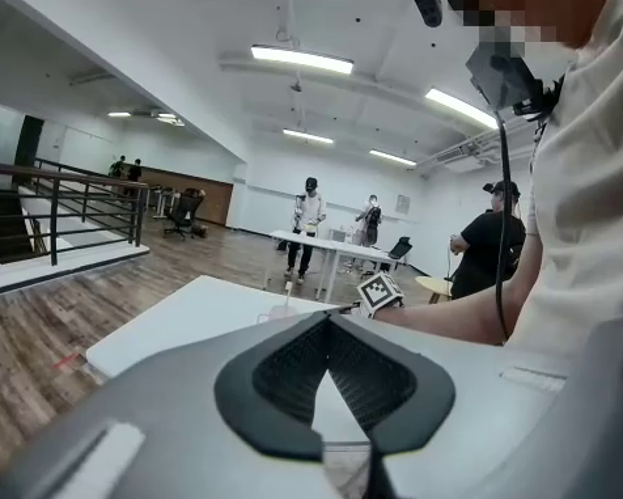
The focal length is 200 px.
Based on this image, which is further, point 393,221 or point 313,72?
point 393,221

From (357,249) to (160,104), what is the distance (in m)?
3.36

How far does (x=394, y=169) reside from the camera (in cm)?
516.6

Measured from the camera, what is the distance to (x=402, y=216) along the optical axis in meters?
5.45

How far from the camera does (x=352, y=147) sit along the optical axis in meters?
4.90

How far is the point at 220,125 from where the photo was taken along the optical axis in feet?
11.09

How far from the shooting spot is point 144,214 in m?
4.67

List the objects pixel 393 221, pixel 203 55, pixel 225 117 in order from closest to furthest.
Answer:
pixel 203 55 → pixel 225 117 → pixel 393 221

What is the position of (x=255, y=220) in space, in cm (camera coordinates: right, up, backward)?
(-164.0, 82.1, -567.3)

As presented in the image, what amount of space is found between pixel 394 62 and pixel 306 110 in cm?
240.5

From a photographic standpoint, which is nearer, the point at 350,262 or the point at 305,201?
the point at 305,201

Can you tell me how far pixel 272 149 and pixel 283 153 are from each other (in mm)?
340

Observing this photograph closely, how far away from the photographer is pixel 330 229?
549.9cm

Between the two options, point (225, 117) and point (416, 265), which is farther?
point (416, 265)

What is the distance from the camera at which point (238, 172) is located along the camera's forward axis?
5.24 m

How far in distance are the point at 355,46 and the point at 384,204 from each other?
4143 millimetres

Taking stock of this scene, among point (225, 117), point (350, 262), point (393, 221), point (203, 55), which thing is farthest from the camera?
point (393, 221)

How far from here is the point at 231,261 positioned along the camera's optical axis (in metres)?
3.24

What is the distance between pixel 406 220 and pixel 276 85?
4905 millimetres

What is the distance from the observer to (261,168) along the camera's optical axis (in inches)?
209.82

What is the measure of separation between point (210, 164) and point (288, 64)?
3.96m

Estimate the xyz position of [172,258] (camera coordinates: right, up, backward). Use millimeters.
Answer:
(-2078, -193, -2671)

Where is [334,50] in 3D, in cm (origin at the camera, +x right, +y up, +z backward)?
(30.2, 290.7, -202.1)
